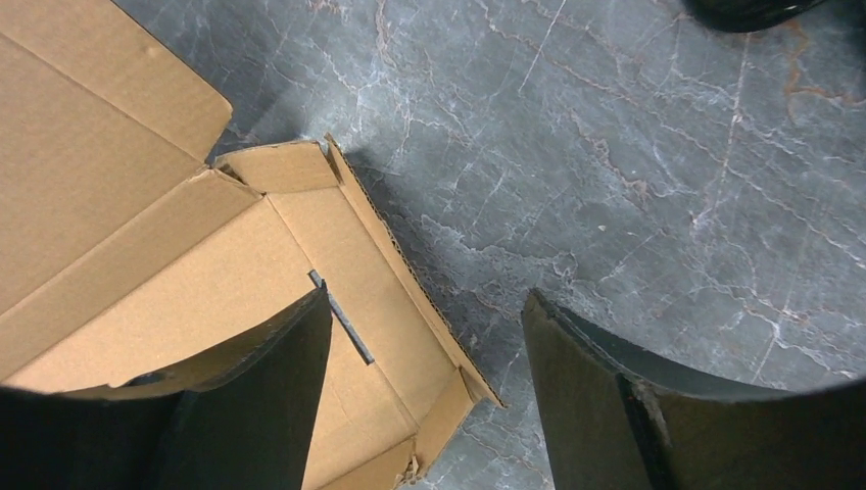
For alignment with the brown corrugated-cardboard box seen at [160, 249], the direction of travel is left.
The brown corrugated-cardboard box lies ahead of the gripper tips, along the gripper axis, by 41 millimetres.
